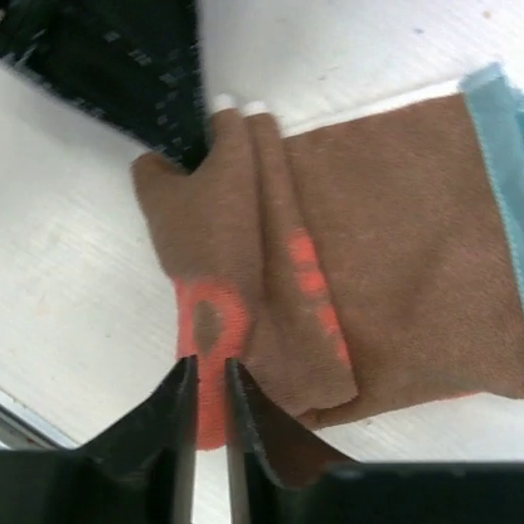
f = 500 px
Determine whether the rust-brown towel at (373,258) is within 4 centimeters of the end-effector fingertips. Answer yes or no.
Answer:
No.
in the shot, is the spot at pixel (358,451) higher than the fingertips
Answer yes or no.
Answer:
No.
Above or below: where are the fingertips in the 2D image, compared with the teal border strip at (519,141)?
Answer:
Below.
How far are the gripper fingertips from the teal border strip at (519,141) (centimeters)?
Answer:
14.9 centimeters.
